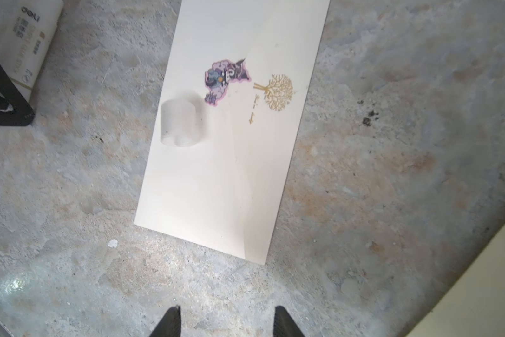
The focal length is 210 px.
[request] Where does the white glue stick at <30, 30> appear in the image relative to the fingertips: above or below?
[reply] above
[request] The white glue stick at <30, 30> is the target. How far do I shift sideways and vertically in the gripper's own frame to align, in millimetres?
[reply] left: 166 millimetres; up: 127 millimetres
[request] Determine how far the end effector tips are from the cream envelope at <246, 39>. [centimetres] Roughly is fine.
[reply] 18 centimetres
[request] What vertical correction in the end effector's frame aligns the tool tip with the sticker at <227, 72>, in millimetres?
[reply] up: 94 millimetres
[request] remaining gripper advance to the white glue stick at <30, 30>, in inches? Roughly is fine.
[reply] 7 inches
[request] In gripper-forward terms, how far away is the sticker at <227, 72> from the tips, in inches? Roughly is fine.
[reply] 5 inches
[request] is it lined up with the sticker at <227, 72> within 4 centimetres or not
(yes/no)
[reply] no
